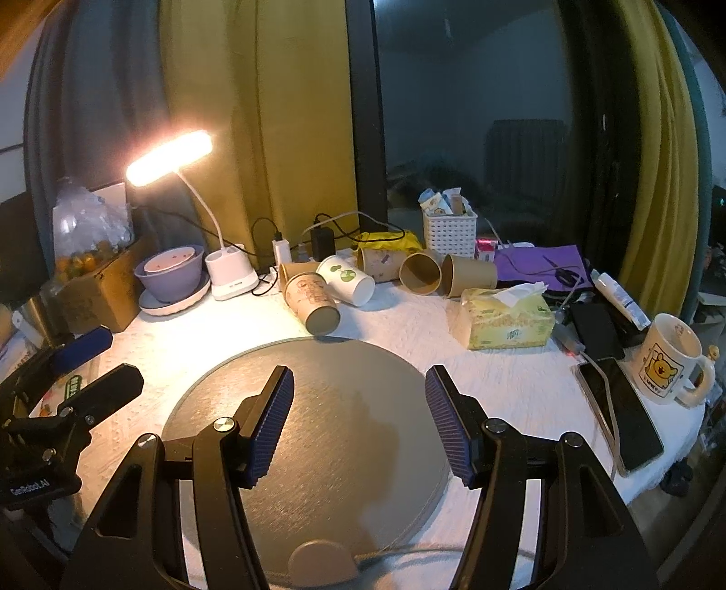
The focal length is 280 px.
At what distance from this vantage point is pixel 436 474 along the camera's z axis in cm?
20.1

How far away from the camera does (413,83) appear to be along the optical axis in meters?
0.492

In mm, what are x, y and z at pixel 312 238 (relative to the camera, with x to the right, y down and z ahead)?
(-94, -117, 547)

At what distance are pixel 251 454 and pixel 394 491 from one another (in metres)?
0.181

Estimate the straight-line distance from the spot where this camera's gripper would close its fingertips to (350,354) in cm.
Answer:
22.7

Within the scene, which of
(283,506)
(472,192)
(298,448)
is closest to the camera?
(283,506)

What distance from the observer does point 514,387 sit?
10.74 inches

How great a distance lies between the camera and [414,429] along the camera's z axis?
0.809 ft

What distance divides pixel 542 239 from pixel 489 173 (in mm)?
350

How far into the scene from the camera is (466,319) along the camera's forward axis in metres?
0.341

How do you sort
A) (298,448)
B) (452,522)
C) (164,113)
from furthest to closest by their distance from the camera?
(164,113), (298,448), (452,522)

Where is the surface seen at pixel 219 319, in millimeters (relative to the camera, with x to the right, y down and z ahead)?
(-246, 40, 449)

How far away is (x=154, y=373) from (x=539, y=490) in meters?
0.494

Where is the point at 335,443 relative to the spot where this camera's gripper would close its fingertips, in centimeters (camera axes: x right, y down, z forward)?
(-2.4, 10.3, 11.0)

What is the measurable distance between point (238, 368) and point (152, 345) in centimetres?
19.6

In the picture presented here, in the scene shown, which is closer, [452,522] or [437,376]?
[437,376]

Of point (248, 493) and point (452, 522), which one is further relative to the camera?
point (248, 493)

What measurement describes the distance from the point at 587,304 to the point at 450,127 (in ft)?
1.647

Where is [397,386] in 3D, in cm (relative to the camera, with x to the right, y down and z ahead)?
(4.2, 10.0, 29.9)

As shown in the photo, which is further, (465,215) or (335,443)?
(465,215)

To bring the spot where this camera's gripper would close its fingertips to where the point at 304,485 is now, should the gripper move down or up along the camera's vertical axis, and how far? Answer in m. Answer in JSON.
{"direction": "down", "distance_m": 0.128}

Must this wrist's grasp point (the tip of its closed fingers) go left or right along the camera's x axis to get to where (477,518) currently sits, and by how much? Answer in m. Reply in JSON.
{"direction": "right", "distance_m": 0.026}

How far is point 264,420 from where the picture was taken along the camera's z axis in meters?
0.082

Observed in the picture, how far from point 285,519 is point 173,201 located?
23.81 inches

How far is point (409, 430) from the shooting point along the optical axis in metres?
0.245

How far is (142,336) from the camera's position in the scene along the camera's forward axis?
15.60 inches

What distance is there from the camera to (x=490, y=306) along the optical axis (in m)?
0.325
